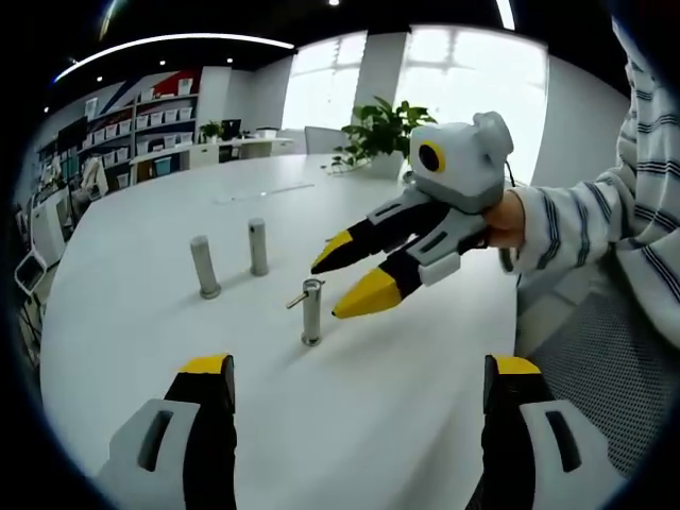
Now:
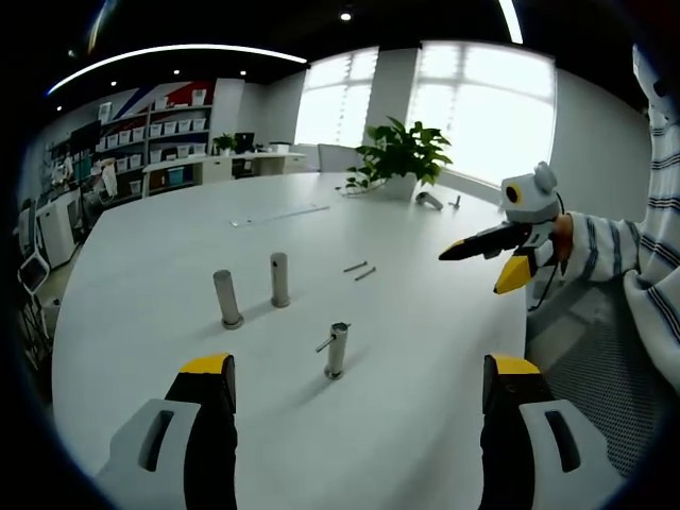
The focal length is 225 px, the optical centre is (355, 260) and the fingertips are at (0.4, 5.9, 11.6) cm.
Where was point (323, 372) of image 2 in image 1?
[300, 339]
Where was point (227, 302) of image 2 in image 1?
[204, 272]
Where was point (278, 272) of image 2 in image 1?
[256, 238]
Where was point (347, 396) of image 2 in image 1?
[328, 364]
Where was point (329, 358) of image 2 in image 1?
[305, 324]
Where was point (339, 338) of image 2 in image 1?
[312, 297]
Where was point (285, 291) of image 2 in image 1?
[263, 259]
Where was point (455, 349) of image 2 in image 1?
[444, 316]
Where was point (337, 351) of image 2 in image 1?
[313, 316]
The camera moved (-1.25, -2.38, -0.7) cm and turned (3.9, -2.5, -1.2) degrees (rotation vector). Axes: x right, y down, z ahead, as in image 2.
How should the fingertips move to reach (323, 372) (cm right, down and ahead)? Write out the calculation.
In image 1: (300, 339)
Lens distortion: too large to triangulate
Depth ≈ 19.3 cm
Right of the camera ≈ -3.0 cm
Down from the camera ≈ 10.6 cm
Offset = (right, down, depth) − fingertips = (-3.0, 10.6, 19.3) − (0.4, 5.9, 11.6) = (-3.4, 4.7, 7.7) cm
Between the fingers? no
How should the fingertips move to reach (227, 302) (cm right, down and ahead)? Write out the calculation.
In image 1: (204, 272)
Lens distortion: too large to triangulate
Depth ≈ 20.1 cm
Right of the camera ≈ -13.1 cm
Down from the camera ≈ 4.3 cm
Offset = (right, down, depth) − fingertips = (-13.1, 4.3, 20.1) − (0.4, 5.9, 11.6) = (-13.5, -1.6, 8.5) cm
Between the fingers? no
